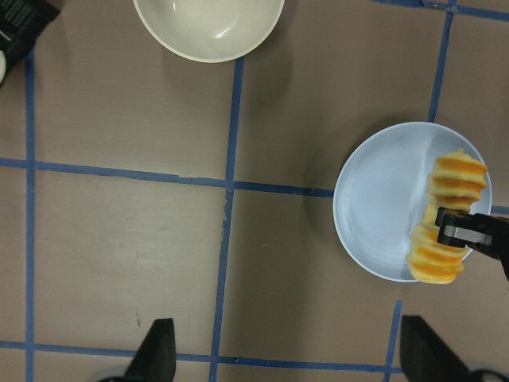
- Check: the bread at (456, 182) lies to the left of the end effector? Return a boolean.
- False
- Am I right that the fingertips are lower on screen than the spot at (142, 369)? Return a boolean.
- False
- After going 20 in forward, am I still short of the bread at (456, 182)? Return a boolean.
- False
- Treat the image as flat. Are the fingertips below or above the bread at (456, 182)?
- Below
